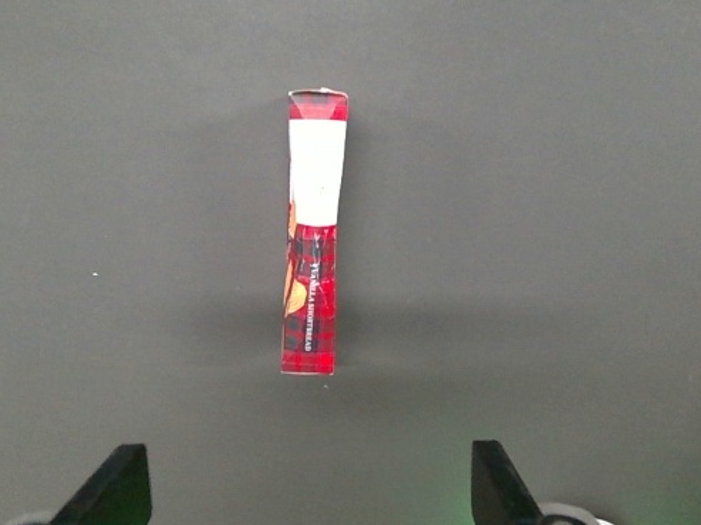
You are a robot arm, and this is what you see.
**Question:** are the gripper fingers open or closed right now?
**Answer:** They're open, with a wide gap between them.

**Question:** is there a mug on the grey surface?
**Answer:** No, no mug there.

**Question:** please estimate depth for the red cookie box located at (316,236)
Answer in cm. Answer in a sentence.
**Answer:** The z-distance from the camera to the red cookie box located at (316,236) is 39.9 cm.

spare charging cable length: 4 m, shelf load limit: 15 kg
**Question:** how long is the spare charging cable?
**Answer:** 4 m

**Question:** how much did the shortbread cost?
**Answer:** Can't tell the price from this photo.

